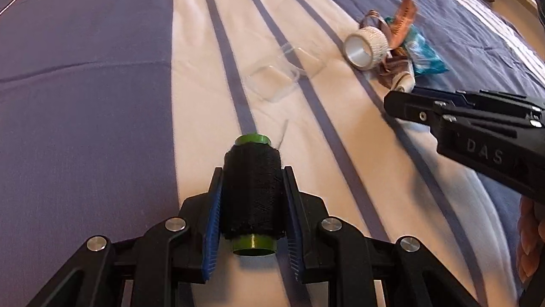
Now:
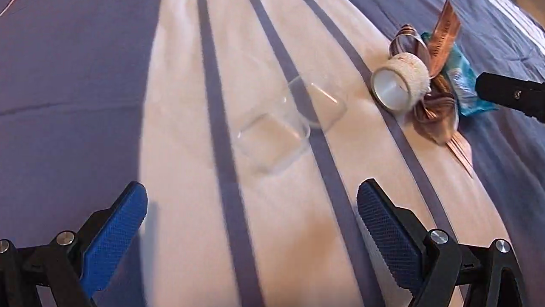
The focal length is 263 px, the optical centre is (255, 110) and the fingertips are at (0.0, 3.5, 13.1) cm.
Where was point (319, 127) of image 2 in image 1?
[305, 75]
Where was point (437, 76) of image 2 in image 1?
[397, 48]
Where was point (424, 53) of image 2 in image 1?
[385, 30]
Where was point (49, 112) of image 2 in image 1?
[79, 69]
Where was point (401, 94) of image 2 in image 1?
[366, 55]
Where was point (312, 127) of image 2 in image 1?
[300, 73]
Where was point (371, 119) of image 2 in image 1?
[344, 73]
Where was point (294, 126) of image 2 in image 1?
[287, 73]
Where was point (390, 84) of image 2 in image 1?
[358, 49]
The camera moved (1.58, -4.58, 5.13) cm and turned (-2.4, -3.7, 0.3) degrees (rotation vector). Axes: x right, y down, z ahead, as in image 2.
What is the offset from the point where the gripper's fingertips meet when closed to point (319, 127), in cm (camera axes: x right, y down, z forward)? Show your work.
Match in image 1: (305, 75)
Lens distortion: small
Corrected for the turn = (305, 75) rotated by (2.4, 3.7, -0.3) degrees = (323, 63)
Parallax in y = 63 − 127 = -64 px
Pixels from centre = 63 − 110 = -47 px
Depth = (focal length × move down − pixels from centre × move ahead) / parallax = (263 × (-4.58) − (-47) × 5.13) / (-64) = (-1204.54 − (-241.11)) / (-64) = -963.43 / (-64) = 15.1 cm
Right of the camera = (x − centre x) × depth / focal length = (319 − 255) × 15.1 / 263 = 3.7 cm
Down from the camera = (y − centre y) × depth / focal length = (127 − 110) × 15.1 / 263 = 1.0 cm
Offset = (right, down, depth) − fingertips = (3.7, 1.0, 15.1) − (0.0, 3.5, 13.1) = (3.7, -2.5, 2.0) cm
Between the fingers? no
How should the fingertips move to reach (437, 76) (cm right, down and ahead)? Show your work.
Match in image 1: (397, 48)
Lens distortion: too large to triangulate
Depth by eye ≈ 16.6 cm
Right of the camera ≈ 14.1 cm
Down from the camera ≈ -2.6 cm
Offset = (right, down, depth) − fingertips = (14.1, -2.6, 16.6) − (0.0, 3.5, 13.1) = (14.1, -6.1, 3.5) cm
Between the fingers? no
